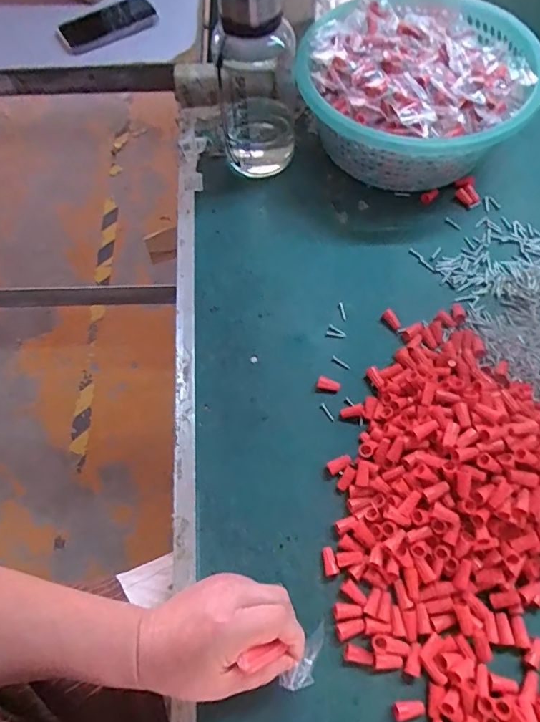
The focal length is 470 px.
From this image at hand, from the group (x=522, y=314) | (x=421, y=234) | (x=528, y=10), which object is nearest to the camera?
(x=522, y=314)

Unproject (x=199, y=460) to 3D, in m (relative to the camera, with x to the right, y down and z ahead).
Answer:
(-0.070, 0.098, 0.463)

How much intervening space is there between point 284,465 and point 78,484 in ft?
2.84

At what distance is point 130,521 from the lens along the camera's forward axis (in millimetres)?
1117

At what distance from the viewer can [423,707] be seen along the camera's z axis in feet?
1.19

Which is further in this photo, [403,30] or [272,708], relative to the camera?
[403,30]

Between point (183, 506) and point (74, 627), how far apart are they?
0.434 feet

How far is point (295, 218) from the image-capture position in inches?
22.86

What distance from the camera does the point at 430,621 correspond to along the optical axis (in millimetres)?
389

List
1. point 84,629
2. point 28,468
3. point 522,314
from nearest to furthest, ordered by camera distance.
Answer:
point 84,629 → point 522,314 → point 28,468

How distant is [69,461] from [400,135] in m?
1.08

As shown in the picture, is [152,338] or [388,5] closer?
[388,5]

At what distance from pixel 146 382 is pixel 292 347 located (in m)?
0.89

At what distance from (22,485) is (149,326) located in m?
0.52

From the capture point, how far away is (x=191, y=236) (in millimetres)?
580

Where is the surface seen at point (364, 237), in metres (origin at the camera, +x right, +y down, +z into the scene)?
(0.113, -0.148, 0.571)

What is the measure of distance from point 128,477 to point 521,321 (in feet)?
3.13

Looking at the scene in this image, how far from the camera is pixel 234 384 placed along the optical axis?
494 millimetres

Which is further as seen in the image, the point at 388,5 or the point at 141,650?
the point at 388,5

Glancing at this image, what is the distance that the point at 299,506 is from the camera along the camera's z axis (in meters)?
0.44

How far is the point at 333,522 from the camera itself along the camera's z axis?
0.43 m

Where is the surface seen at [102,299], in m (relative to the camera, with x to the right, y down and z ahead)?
(-0.469, -0.171, 1.318)

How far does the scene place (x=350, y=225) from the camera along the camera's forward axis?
1.899 ft
